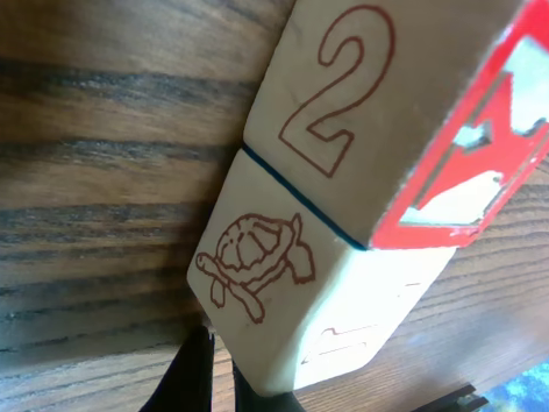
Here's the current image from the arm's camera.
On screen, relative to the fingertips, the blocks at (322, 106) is higher.
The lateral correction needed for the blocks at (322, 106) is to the right.
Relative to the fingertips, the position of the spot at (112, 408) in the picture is lower.
